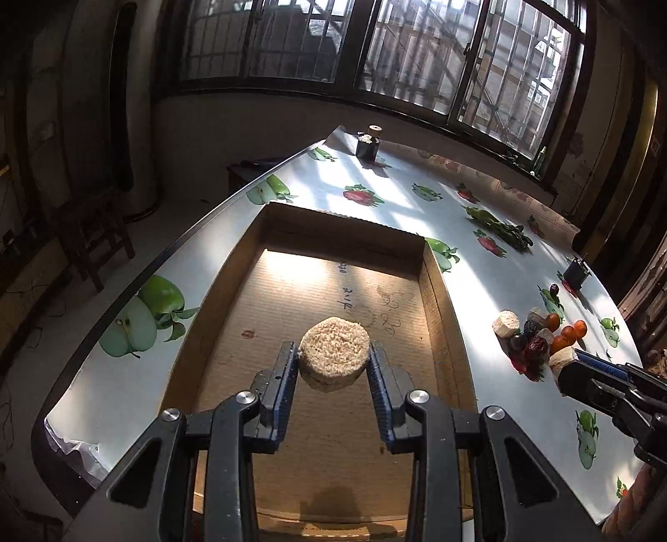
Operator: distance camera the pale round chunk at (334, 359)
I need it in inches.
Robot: 4.1 in.
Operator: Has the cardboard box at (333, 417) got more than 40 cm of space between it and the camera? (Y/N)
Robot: N.
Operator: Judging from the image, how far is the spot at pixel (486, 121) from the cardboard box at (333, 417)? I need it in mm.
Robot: 1576 mm.
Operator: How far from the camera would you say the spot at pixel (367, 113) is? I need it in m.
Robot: 1.104 m.
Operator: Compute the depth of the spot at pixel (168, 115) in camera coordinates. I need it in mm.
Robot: 1217 mm.
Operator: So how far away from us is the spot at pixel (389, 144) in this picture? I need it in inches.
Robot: 25.9 in.
